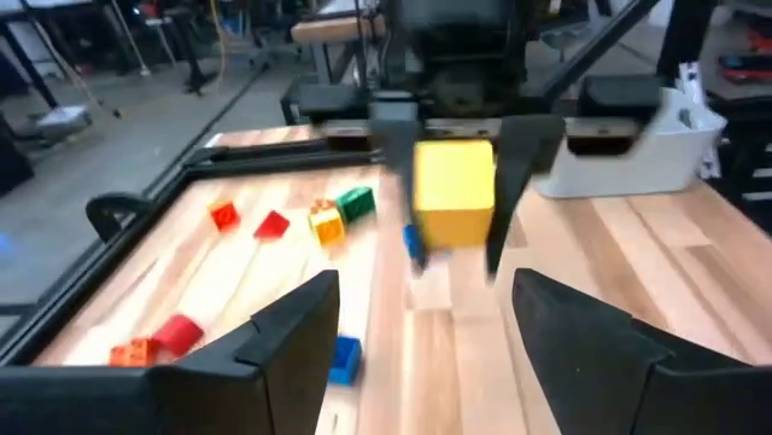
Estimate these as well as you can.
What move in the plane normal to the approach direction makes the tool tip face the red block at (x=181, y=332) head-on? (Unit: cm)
left by 20.3, then down by 16.4
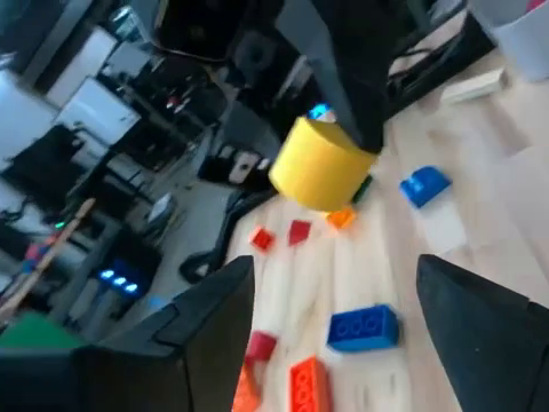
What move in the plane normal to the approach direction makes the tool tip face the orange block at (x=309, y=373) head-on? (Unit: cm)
left by 0.3, then down by 20.6
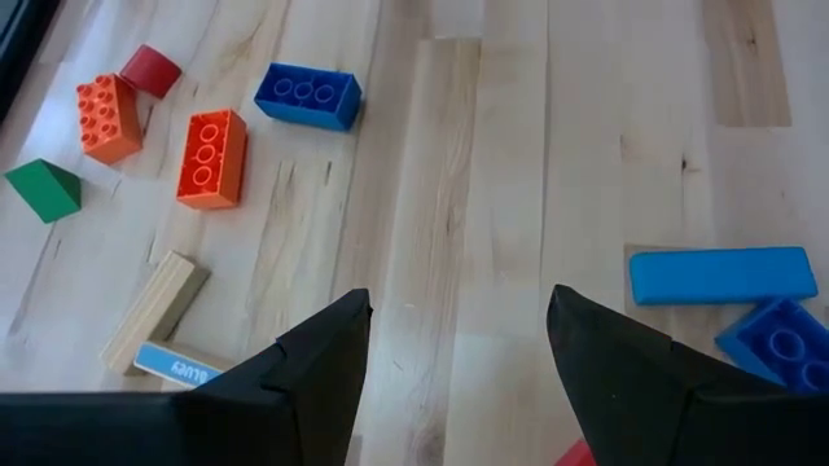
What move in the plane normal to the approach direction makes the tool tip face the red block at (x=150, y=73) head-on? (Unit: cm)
left by 21.7, then up by 6.5
